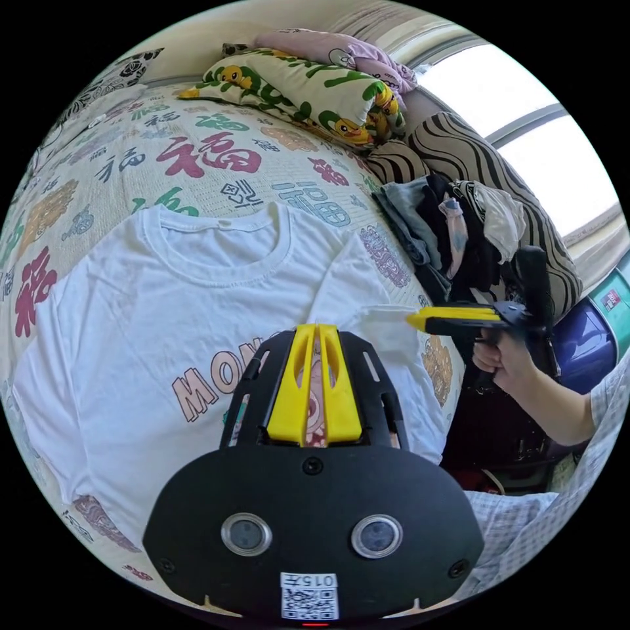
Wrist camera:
[INFO] camera-to-spot at column 345, row 388 distance (centimetres): 7.7
[INFO] white short-sleeve shirt (x, y): column 164, row 302
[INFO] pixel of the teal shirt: Not in view
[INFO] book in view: No
[INFO] closer to camera (the spot at column 182, row 363 vs the spot at column 227, row 257): spot at column 182, row 363
